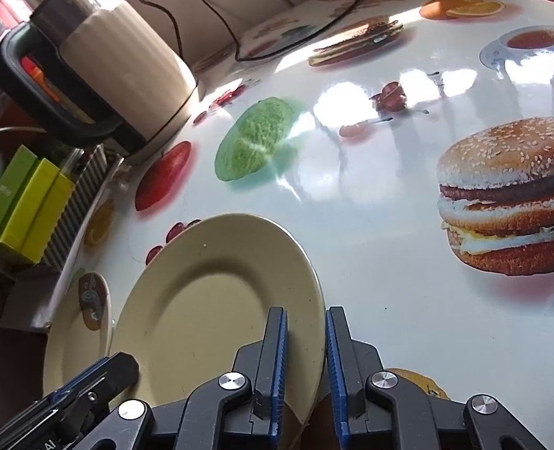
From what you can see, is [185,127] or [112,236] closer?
[112,236]

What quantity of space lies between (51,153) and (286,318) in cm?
54.9

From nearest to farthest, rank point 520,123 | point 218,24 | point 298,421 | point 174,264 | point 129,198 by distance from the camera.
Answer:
point 298,421
point 520,123
point 174,264
point 129,198
point 218,24

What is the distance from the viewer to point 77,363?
227mm

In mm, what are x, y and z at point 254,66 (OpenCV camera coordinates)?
(-28, -182, 342)

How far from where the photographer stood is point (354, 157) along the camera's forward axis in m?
0.178

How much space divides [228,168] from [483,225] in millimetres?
182

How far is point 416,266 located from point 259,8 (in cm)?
50.3

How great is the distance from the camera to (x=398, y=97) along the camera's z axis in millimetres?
184

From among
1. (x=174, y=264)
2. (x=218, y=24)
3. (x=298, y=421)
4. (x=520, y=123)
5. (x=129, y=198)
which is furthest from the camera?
(x=218, y=24)

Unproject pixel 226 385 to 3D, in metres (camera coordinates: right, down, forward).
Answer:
(-0.014, 0.042, 0.078)

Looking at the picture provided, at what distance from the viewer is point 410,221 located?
137 millimetres

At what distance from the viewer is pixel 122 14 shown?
0.278m

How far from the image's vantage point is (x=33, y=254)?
382 millimetres

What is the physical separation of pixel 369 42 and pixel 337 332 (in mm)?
244

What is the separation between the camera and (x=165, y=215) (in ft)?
0.868

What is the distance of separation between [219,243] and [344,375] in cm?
11.1

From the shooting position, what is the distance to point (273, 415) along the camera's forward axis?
7.2 cm

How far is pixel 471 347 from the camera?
0.315 ft

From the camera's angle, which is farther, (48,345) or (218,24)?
(218,24)

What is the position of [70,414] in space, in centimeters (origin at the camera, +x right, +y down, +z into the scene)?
(-9.3, 8.2, 10.4)

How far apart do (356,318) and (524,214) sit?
8.5 cm

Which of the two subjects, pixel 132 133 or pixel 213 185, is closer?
pixel 213 185
